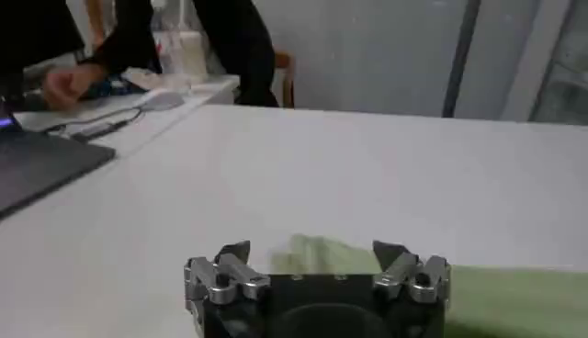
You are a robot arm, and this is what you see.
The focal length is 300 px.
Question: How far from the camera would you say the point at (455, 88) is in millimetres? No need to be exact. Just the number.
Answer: 1745

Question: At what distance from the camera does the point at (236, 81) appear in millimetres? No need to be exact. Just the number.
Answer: 932

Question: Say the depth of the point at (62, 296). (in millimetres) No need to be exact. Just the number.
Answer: 274

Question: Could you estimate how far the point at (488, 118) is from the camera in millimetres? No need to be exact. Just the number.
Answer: 1785

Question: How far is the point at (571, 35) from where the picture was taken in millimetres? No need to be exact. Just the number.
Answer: 1236

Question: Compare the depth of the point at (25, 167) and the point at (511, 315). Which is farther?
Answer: point at (25, 167)

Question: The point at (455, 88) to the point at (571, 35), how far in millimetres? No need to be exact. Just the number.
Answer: 552

